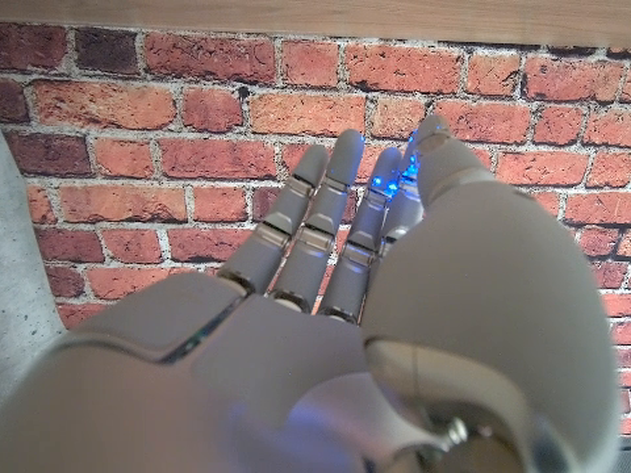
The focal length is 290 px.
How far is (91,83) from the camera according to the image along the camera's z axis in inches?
19.73

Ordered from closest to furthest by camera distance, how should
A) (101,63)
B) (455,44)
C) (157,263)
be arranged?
1. (455,44)
2. (101,63)
3. (157,263)

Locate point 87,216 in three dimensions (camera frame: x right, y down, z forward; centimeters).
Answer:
(-37.2, -3.0, 55.7)

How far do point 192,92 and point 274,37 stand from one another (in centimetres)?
14.8

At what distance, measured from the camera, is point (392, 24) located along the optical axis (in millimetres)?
399

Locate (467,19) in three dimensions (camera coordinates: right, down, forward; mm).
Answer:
(200, -263, 365)

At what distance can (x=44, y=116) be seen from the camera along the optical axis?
517 mm

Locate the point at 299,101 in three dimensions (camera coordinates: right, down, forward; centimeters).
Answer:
(-2.1, -19.9, 48.6)

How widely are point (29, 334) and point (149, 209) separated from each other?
1.194 feet

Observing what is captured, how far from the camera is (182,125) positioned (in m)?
0.508

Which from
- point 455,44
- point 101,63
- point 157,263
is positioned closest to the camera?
point 455,44

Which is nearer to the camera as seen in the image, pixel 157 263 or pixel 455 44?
pixel 455 44

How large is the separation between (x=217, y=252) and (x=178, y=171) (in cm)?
14.1

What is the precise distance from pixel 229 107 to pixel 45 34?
258 mm

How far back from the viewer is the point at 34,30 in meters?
0.494

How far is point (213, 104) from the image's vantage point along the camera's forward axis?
1.627ft

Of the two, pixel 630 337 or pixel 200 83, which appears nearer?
pixel 200 83

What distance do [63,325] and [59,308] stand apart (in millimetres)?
34

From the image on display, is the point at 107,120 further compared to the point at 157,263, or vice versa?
the point at 157,263

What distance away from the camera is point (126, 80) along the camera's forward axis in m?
0.498

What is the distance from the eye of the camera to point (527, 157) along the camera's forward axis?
482mm

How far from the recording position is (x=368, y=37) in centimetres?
44.7

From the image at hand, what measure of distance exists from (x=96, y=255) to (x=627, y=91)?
3.179ft
